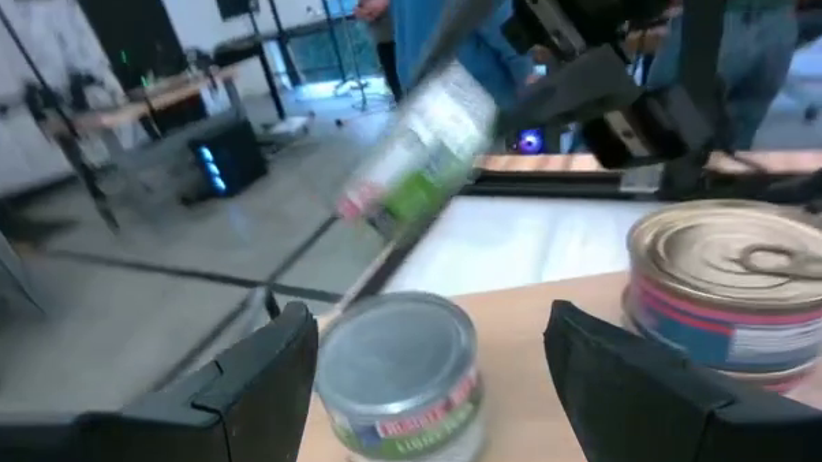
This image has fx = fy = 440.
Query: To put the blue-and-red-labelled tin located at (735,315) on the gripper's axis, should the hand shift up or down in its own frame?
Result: down
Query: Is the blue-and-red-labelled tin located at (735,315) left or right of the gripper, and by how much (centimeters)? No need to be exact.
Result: right 14
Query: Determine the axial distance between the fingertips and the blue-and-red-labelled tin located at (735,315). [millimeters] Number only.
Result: 69
